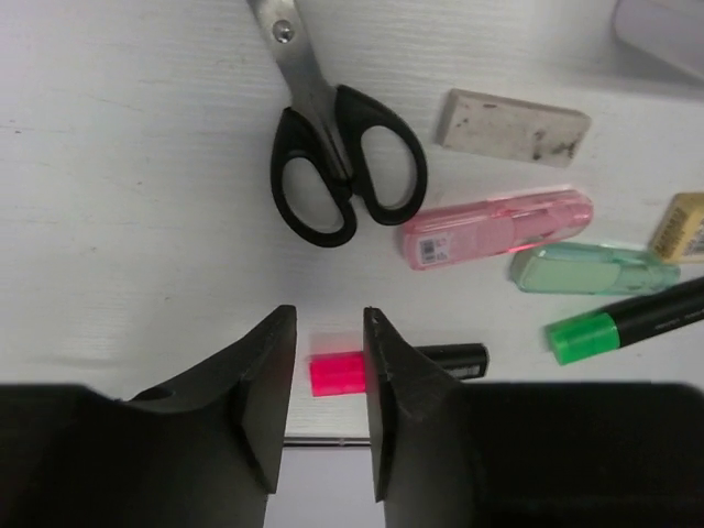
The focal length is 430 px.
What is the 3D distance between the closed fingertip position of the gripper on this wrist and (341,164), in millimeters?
64

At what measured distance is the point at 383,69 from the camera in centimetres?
15.7

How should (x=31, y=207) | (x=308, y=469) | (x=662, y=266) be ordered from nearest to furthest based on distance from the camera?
(x=31, y=207)
(x=662, y=266)
(x=308, y=469)

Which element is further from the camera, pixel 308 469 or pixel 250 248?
pixel 308 469

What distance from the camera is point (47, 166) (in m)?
0.174

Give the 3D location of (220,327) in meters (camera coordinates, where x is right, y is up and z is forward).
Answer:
(-0.068, -0.032, 0.237)

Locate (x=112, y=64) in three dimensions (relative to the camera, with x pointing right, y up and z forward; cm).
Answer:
(-8.2, 7.2, 15.1)

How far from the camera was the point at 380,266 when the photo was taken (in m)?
0.215

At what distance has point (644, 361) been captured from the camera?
277 millimetres

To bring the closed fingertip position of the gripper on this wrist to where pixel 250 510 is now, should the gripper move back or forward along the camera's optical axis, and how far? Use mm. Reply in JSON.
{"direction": "back", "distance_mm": 67}

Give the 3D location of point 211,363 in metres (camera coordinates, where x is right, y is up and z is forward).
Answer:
(-0.029, -0.021, 0.093)

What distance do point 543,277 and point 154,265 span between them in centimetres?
18.9

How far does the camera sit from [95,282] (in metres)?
0.213

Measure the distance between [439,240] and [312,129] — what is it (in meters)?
0.072

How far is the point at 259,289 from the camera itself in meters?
0.221

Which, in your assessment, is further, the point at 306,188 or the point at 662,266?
the point at 662,266

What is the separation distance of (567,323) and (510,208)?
0.316 ft

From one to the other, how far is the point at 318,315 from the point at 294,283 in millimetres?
26

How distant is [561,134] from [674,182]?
7.3 centimetres

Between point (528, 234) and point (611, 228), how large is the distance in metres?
0.049

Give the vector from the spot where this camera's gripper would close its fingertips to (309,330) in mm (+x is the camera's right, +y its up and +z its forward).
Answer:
(-14, -18, 92)

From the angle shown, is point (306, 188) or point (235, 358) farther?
point (306, 188)

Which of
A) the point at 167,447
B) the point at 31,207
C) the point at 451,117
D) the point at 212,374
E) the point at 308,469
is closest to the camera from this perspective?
the point at 167,447

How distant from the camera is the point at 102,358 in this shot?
24.8cm

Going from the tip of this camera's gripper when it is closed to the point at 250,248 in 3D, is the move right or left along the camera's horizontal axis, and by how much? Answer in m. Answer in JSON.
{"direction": "left", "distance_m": 0.039}

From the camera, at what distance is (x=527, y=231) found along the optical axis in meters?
0.192

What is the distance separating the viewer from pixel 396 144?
17.5 centimetres
